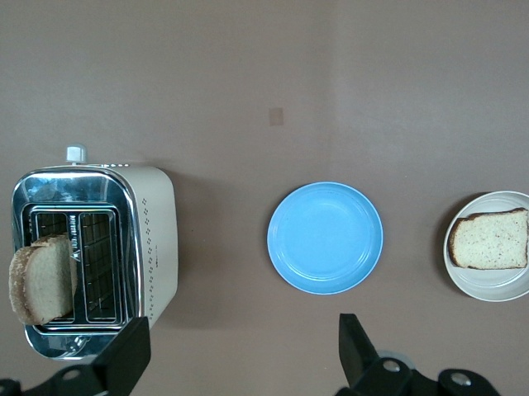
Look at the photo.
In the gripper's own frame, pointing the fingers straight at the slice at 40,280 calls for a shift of 250 mm to the left and 45 mm down.
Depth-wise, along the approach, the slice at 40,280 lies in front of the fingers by 196 mm.
